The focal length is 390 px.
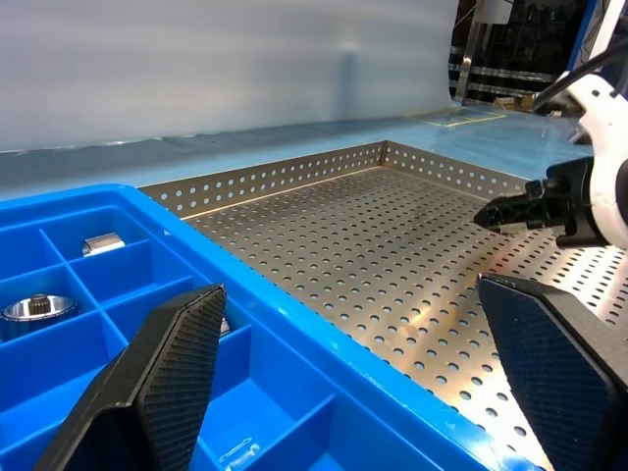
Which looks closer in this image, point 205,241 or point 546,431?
point 546,431

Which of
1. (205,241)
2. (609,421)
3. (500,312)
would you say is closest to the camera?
(609,421)

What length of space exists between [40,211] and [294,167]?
285mm

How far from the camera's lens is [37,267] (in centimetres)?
25.7

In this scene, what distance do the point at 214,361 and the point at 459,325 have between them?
0.219 metres

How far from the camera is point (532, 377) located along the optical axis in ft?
0.263

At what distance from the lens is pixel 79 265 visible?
0.756ft

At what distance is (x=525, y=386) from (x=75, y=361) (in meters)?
0.198

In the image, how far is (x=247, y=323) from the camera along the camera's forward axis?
0.191m

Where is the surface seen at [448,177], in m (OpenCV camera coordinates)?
(0.189, -0.088, 0.543)

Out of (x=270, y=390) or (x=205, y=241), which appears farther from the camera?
(x=205, y=241)

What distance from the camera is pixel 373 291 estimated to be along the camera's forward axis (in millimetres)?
302

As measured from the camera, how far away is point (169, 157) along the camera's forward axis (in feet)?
1.789

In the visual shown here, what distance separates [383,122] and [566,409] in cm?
86.8

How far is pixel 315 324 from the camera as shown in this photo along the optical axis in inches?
6.59

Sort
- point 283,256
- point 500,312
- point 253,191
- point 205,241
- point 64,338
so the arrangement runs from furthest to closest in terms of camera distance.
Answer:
point 253,191 > point 283,256 > point 205,241 > point 64,338 > point 500,312

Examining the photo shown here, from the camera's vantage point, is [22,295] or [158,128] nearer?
[22,295]

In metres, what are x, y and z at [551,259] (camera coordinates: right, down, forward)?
(0.231, 0.019, 0.373)

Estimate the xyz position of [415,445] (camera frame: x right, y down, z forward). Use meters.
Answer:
(0.035, 0.071, 0.132)

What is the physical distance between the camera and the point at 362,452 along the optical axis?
152 millimetres

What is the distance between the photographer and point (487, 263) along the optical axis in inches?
14.06

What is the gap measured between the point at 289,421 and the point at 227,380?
0.120ft

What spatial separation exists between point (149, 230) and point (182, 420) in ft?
0.660
